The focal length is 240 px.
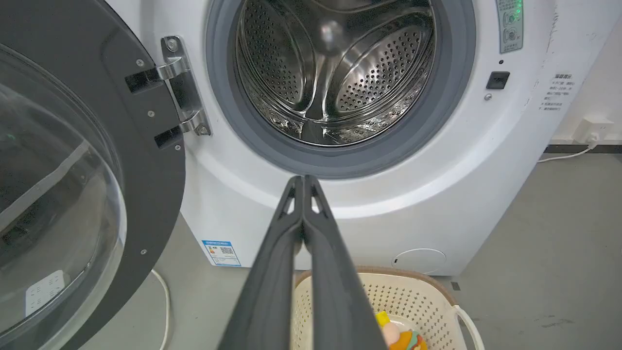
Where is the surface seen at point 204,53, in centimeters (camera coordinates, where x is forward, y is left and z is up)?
(30.5, 13.5, 15.1)

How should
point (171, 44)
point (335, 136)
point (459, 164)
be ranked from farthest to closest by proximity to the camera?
point (335, 136) > point (459, 164) > point (171, 44)

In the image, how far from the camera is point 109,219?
25.2 cm

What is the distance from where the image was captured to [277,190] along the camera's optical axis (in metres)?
0.44

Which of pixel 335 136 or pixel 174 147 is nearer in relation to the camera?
pixel 174 147

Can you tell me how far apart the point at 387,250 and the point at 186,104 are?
462 millimetres

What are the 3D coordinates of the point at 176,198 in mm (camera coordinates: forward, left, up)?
(348, 195, -43)

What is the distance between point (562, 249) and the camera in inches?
23.60

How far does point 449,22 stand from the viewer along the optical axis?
0.26 metres

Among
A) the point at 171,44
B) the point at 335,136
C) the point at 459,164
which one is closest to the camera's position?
the point at 171,44

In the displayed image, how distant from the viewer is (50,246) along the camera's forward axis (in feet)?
0.83

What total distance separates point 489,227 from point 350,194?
0.27 meters

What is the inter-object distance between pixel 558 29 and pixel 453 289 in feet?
1.80

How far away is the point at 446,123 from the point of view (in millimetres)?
336

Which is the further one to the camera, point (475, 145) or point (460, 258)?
point (460, 258)

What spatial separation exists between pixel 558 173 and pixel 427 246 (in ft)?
2.48

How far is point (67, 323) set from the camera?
8.21 inches

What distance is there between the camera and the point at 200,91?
338mm

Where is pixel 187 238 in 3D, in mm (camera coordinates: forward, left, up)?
(713, 364, -210)

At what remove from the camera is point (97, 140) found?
24.7 centimetres

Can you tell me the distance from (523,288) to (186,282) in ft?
2.75

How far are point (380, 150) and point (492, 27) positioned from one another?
0.21 m

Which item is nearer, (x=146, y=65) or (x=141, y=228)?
(x=146, y=65)
